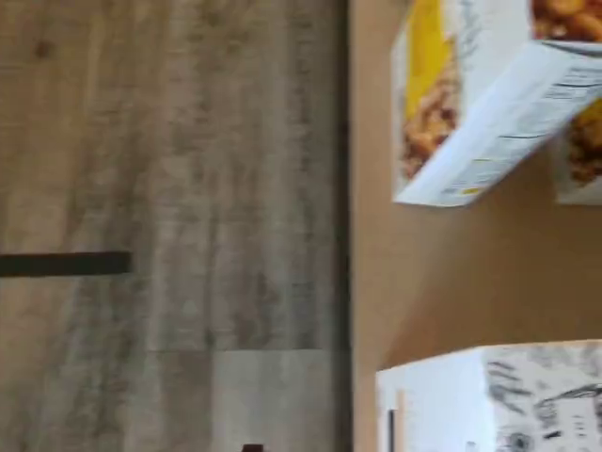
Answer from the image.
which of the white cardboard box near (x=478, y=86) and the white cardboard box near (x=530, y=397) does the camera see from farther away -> white cardboard box near (x=478, y=86)
